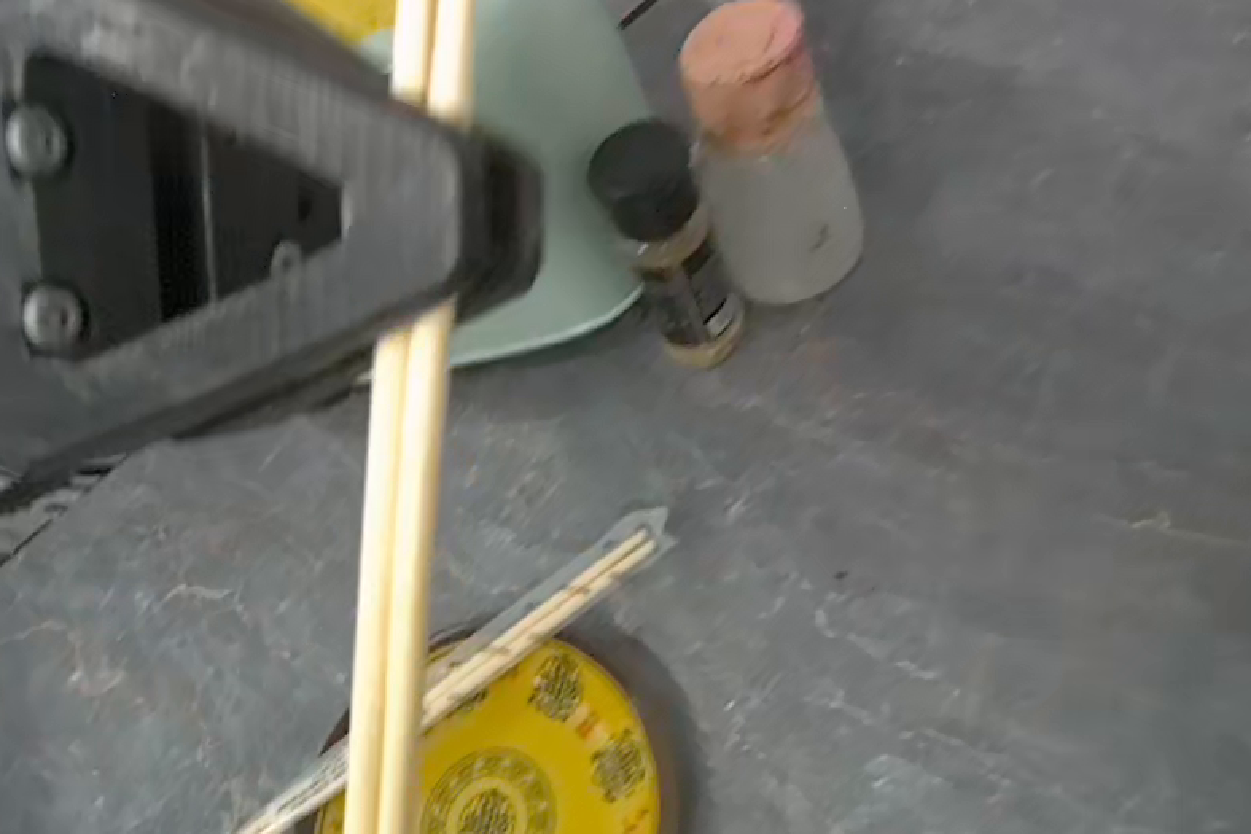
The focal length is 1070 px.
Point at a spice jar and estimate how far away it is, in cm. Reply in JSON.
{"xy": [642, 185], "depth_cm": 40.3}
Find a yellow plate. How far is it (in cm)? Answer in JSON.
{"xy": [546, 830], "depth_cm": 38.7}
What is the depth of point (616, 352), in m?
0.51
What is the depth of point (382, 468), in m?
0.13
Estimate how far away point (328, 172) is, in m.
0.12
